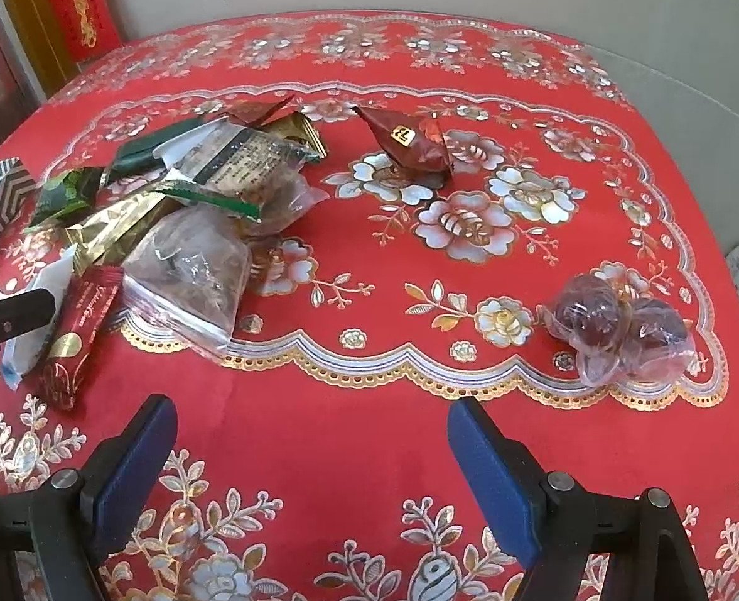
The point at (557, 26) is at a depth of 454 mm.
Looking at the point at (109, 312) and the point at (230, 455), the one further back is the point at (109, 312).
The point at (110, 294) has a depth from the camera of 176 mm.
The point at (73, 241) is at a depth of 185 mm.
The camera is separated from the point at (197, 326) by 158 mm.
